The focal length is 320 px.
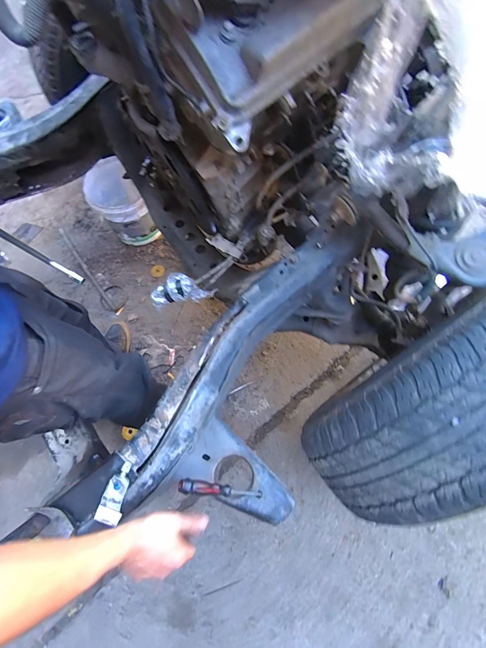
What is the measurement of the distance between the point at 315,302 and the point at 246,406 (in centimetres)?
57.9

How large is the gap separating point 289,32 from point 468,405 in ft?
1.81

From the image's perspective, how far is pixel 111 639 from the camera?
0.99 m

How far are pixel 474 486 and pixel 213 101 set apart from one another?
660mm

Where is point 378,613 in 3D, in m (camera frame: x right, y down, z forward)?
(0.408, 0.874, 0.968)

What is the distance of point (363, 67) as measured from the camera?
38.3 cm

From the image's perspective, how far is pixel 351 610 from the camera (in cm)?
97.4

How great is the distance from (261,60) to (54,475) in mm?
1402

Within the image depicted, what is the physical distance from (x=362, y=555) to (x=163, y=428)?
0.85 m

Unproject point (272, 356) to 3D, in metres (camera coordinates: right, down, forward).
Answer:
(0.114, 0.128, 1.261)

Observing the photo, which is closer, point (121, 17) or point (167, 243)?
point (121, 17)

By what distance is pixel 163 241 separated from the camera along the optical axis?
4.728 feet

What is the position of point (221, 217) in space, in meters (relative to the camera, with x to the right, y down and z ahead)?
(-0.047, -0.235, 0.706)

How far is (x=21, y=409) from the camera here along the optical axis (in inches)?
16.94

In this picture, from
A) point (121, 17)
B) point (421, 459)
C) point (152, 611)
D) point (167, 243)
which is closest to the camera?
point (121, 17)

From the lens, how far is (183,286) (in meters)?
0.87

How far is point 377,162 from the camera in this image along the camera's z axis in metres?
0.45

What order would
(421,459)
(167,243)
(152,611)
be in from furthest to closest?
(167,243)
(152,611)
(421,459)

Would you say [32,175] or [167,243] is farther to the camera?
[167,243]

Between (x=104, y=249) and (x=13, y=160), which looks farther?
(x=104, y=249)

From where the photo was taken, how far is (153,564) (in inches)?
17.92

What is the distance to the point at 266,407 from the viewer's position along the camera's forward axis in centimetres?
119.4

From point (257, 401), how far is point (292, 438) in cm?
18.0
